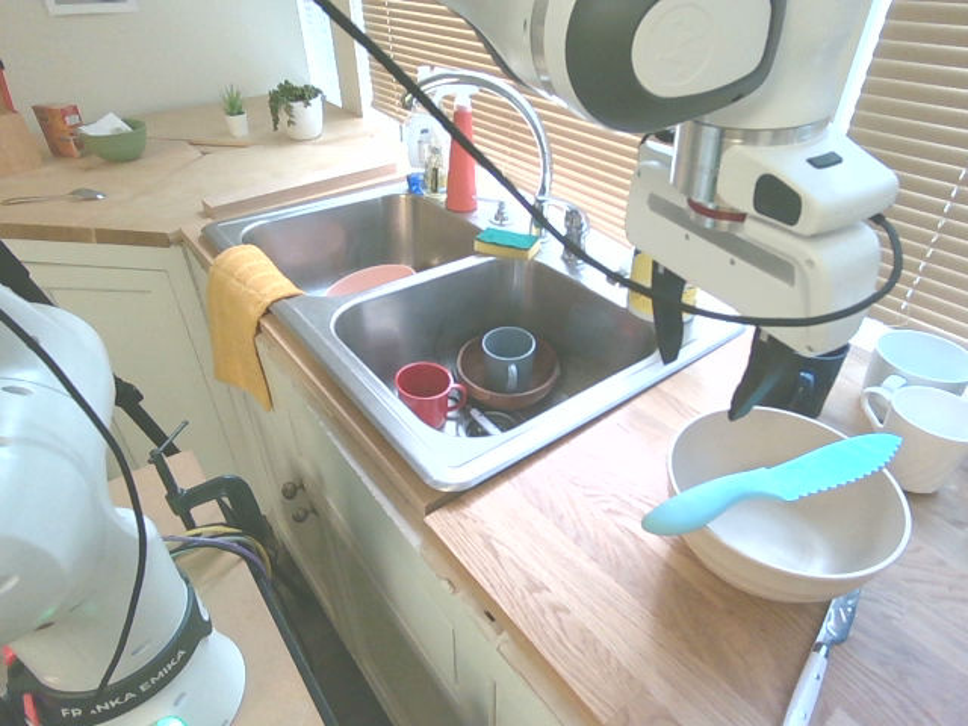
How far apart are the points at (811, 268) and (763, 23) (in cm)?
13.0
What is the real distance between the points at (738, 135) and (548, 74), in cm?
11.3
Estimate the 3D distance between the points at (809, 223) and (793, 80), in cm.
7.5
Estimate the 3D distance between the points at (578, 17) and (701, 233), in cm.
19.2
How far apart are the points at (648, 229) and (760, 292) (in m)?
0.116
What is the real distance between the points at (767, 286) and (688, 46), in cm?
16.3
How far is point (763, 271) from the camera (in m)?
0.374
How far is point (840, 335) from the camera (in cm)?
34.8
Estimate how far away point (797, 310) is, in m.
0.358
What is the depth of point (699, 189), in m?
0.367
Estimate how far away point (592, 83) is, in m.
0.285
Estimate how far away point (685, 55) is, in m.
0.275
